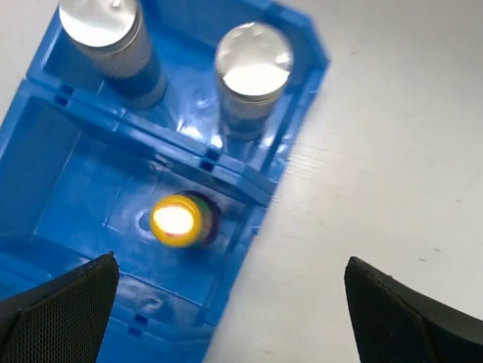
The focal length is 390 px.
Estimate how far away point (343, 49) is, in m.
0.451
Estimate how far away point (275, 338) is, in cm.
44.0
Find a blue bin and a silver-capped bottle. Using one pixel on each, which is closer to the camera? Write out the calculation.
Blue bin: pixel (188, 15), depth ≈ 39.5 cm
Silver-capped bottle: pixel (101, 15), depth ≈ 28.4 cm
Comparison: 28.4 < 39.5
Closer to the camera: silver-capped bottle
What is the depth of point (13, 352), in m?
0.084
